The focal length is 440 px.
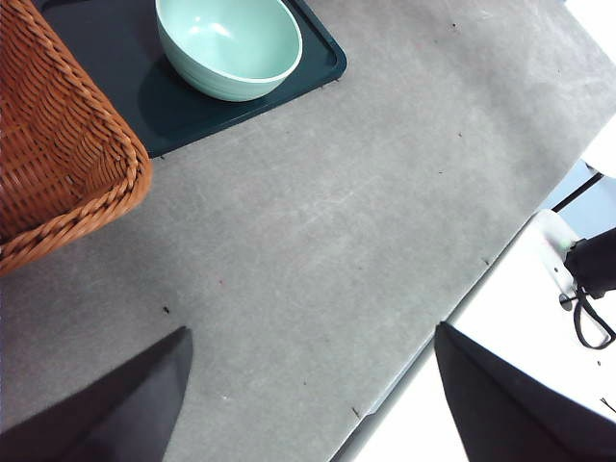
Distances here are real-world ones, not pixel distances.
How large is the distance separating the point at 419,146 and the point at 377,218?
119mm

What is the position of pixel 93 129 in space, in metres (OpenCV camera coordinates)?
(-0.140, -0.064, 0.277)

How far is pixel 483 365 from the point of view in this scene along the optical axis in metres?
0.095

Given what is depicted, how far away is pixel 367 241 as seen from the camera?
0.403 metres

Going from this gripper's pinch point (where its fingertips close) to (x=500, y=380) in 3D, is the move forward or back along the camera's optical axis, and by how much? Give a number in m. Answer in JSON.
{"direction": "back", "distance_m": 0.035}

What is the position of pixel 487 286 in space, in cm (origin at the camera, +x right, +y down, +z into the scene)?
(17.6, 5.6, 44.9)

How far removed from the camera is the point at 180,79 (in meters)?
0.382

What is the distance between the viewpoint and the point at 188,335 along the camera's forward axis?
0.120m

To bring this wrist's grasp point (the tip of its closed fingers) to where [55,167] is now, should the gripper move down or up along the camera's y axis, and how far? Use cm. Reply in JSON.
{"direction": "up", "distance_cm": 7.3}

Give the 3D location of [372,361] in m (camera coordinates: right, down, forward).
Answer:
(0.047, 0.106, 0.357)

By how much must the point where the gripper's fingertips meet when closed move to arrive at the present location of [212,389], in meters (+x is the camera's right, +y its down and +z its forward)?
(-0.071, 0.077, 0.174)

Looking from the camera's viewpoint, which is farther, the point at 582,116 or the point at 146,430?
the point at 582,116

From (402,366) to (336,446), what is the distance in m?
0.087

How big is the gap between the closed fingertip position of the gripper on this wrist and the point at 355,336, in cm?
24.5

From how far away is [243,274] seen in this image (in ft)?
1.109

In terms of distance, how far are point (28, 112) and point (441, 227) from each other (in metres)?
0.368

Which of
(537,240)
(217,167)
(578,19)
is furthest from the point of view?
(578,19)

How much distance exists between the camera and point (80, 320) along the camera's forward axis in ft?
0.916

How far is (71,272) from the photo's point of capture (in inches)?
11.32

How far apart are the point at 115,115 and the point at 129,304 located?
0.124m

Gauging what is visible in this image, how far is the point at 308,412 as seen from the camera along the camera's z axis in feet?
1.044

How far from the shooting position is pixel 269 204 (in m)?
0.374

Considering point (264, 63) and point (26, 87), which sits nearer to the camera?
point (26, 87)

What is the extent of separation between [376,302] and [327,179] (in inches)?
4.84

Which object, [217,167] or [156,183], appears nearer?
[156,183]

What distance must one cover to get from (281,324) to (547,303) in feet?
1.018

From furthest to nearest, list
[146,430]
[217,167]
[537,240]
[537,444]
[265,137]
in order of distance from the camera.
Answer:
[537,240] > [265,137] > [217,167] > [146,430] > [537,444]
